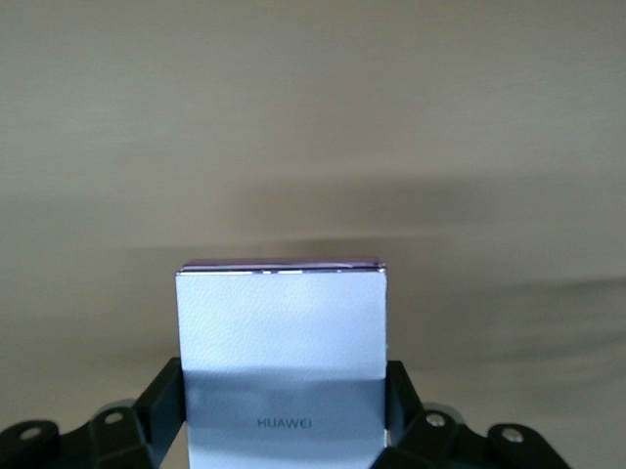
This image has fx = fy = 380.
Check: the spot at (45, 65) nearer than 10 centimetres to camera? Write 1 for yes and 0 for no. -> 0
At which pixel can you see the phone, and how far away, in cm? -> (283, 352), 13.4 centimetres
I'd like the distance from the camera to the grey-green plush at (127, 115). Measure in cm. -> I don't see a grey-green plush.
